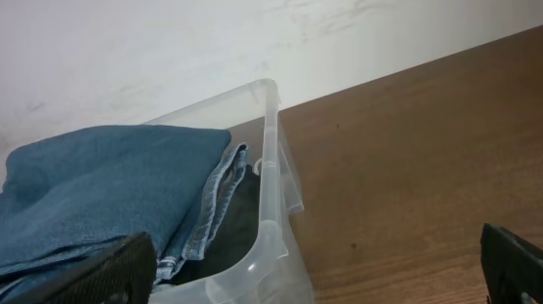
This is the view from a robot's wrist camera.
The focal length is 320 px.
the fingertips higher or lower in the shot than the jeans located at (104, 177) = lower
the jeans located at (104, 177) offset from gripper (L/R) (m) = 0.185 to the left
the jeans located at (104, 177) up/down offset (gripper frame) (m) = 0.087 down
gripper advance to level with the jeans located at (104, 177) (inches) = 6.8
